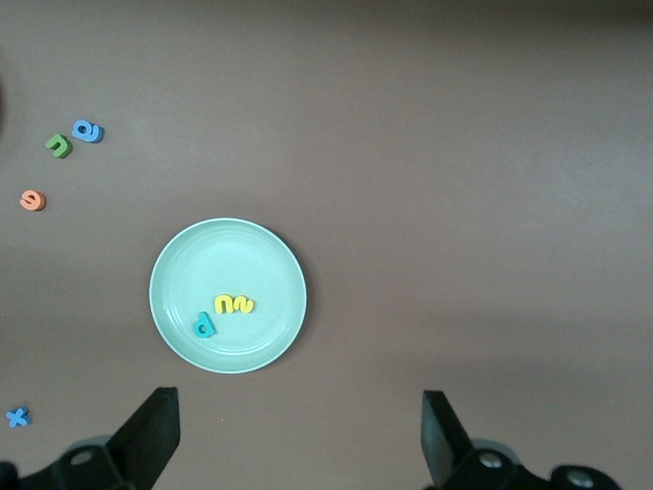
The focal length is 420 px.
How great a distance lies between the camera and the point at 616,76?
507mm

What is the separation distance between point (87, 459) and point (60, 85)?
57.1 centimetres

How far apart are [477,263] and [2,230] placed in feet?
2.05

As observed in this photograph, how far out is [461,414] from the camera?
54.6 centimetres

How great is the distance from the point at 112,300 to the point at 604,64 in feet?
2.29

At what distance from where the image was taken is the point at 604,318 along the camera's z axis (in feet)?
1.74

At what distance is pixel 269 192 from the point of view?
1.746 feet

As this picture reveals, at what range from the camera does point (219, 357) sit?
1.771 feet

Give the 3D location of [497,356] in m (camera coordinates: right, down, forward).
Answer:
(0.225, 0.147, 0.538)

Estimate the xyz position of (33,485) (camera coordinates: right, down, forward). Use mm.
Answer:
(-73, 60, 103)

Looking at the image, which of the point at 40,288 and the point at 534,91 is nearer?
the point at 534,91

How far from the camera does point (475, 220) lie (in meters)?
0.53

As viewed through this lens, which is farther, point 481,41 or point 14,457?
point 14,457

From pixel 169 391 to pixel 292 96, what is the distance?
0.45 metres

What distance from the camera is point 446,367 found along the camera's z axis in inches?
21.33

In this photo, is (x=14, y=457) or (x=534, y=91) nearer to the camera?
(x=534, y=91)

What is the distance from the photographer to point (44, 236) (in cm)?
54.7

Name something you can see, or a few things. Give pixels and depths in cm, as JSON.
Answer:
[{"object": "green plate", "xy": [191, 266], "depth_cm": 53.7}]
